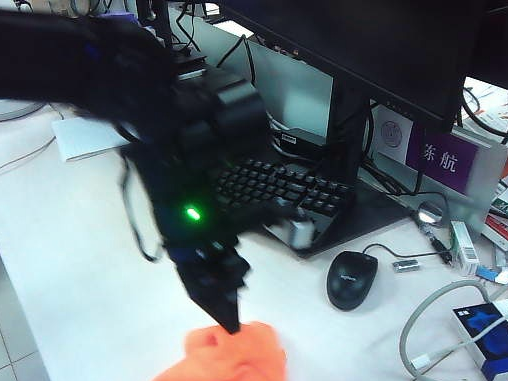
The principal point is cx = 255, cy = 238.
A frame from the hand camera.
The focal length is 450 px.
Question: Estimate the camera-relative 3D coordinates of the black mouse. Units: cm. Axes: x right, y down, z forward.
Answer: (13.3, 4.2, 61.8)

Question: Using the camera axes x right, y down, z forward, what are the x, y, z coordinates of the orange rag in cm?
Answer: (-3.1, 15.4, 52.4)

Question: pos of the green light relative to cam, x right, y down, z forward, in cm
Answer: (-5.1, -2.0, 37.3)

